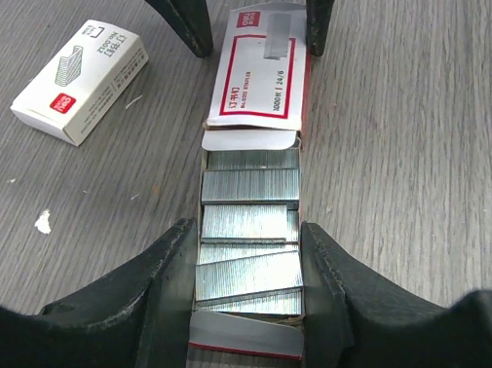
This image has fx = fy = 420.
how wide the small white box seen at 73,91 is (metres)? 0.033 m
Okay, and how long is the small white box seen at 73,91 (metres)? 0.058 m
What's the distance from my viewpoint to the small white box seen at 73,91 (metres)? 0.175 m
